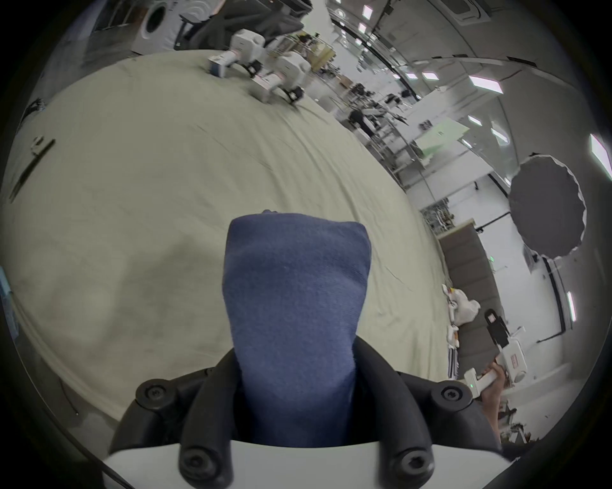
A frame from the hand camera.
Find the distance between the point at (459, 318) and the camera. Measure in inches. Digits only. 30.0
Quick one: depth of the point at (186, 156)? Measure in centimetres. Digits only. 19.2
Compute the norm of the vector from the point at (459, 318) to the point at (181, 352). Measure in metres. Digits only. 1.255
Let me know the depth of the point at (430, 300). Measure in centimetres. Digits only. 56.5
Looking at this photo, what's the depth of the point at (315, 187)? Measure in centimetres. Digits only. 34.5
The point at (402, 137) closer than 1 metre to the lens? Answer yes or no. No.
